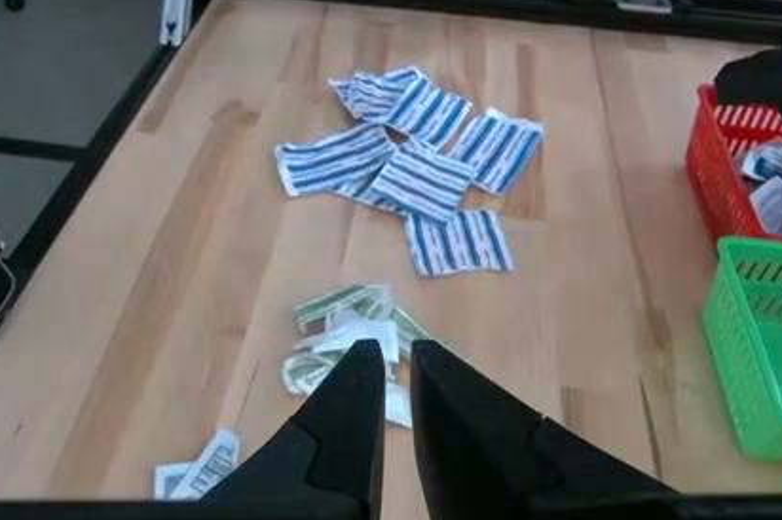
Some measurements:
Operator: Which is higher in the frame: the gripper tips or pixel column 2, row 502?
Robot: the gripper tips
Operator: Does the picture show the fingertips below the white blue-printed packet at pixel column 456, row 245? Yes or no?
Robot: yes
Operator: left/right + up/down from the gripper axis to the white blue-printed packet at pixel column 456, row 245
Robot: right 5.7 centimetres; down 7.3 centimetres
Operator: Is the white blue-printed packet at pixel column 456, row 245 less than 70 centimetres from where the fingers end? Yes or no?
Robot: yes
